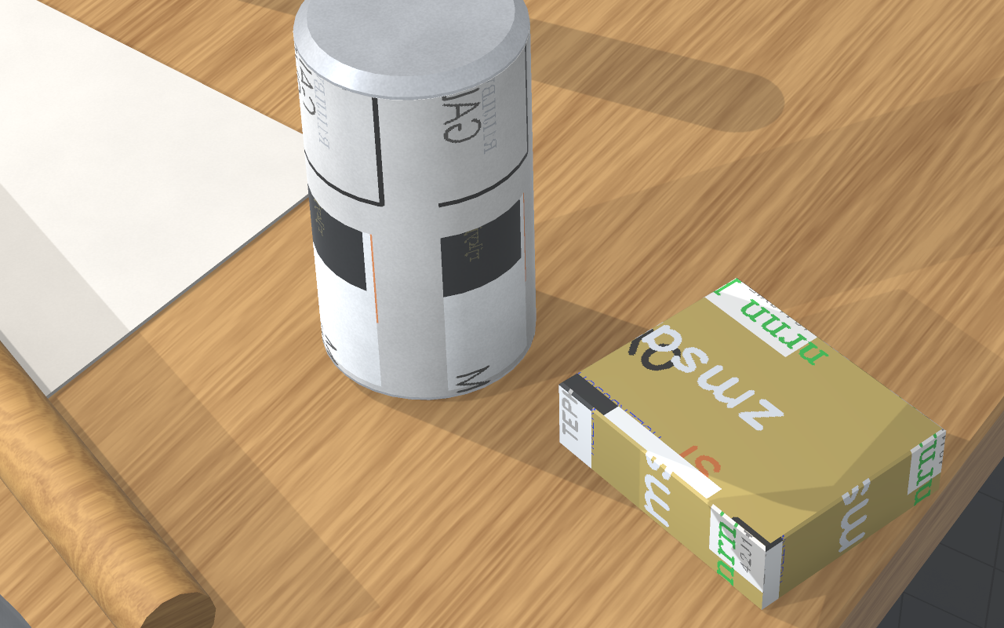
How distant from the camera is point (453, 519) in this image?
2.490 ft

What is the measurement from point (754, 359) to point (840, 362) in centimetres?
2.5

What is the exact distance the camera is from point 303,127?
75.0 centimetres

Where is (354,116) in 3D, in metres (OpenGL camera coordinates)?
(-0.040, 0.054, -0.722)

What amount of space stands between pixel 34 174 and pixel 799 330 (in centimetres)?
26.7

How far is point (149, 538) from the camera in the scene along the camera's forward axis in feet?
2.369

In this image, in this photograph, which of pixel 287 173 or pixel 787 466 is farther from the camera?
pixel 287 173

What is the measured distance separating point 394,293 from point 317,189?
0.037m

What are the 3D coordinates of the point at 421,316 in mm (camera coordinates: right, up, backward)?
(-23, -1, -767)

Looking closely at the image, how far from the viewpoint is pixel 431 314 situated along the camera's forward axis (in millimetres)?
766

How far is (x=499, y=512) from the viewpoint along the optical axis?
29.94 inches

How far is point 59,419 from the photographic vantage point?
760 millimetres

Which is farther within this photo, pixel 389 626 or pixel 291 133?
pixel 291 133

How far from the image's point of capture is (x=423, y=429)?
0.786 metres

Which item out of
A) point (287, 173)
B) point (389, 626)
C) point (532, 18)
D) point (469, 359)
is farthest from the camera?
point (532, 18)

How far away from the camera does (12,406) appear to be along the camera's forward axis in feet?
2.490

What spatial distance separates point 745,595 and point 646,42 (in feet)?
0.847
